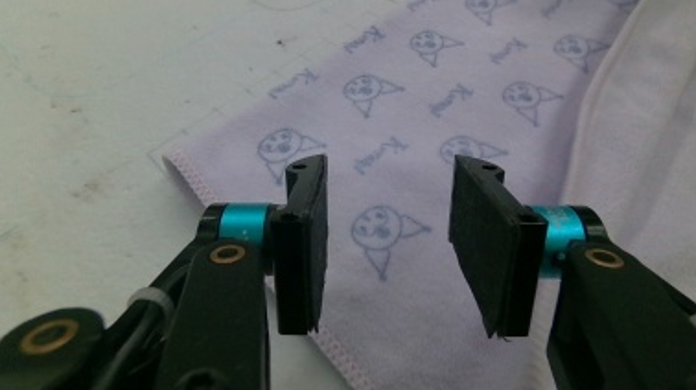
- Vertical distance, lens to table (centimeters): 15
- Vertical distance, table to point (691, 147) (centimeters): 0
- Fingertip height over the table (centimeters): 5
